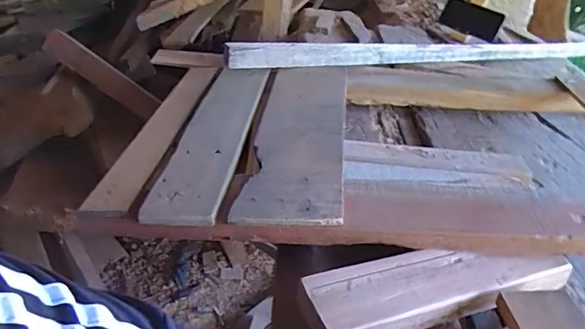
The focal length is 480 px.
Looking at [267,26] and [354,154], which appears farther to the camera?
[267,26]

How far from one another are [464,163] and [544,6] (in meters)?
1.059

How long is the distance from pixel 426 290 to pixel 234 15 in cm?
144.3

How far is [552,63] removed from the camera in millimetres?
1125

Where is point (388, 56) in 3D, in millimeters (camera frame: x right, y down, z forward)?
(200, -226, 997)

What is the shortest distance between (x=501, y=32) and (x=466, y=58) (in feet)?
0.802

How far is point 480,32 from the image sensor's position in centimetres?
123.0

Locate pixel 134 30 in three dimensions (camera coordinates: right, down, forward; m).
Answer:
(-0.591, -0.500, 1.779)

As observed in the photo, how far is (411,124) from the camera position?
0.876 metres

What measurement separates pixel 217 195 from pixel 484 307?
31.4 cm

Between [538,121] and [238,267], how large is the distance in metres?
0.940

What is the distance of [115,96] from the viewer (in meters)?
1.660

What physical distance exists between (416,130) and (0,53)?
6.047 ft

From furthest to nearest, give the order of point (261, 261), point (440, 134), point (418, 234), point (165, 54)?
point (261, 261), point (165, 54), point (440, 134), point (418, 234)

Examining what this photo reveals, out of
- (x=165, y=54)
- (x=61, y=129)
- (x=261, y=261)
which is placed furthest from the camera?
(x=61, y=129)

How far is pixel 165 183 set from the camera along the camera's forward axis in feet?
1.900

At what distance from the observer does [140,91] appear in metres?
1.687

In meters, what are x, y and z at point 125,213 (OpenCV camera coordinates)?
(-0.191, 0.056, 0.544)

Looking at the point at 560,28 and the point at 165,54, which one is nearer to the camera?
the point at 165,54

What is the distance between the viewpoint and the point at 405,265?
19.70 inches

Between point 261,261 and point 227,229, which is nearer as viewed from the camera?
point 227,229

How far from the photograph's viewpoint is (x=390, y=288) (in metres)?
0.470

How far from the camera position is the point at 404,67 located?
3.226 ft
